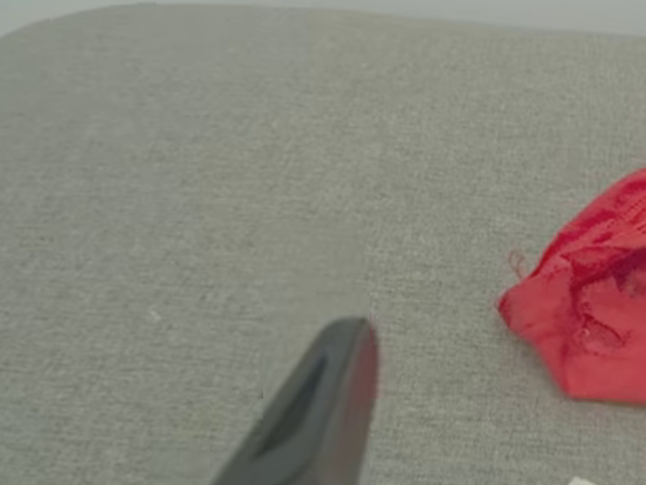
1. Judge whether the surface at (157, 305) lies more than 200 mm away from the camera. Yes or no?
Yes
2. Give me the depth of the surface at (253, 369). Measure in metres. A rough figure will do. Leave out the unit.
0.27
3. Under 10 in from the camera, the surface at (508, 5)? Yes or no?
No
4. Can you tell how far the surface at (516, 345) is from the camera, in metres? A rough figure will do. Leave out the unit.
0.26
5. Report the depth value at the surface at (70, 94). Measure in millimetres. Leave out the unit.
436
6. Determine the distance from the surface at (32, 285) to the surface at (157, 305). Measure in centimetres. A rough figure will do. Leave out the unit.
5
